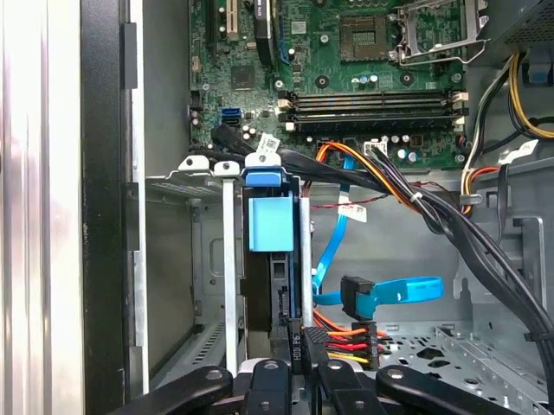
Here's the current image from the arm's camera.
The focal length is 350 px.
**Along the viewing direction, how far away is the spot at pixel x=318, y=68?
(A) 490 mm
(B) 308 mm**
B

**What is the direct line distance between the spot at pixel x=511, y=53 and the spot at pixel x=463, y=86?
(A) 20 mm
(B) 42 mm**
B

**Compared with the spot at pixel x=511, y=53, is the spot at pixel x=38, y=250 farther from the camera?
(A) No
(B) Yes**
B

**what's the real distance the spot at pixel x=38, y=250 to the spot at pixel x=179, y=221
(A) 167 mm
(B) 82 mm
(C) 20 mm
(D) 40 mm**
A

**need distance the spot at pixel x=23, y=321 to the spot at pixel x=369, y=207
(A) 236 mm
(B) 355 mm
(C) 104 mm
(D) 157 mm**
B

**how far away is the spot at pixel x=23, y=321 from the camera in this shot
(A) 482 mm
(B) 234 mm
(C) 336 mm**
C

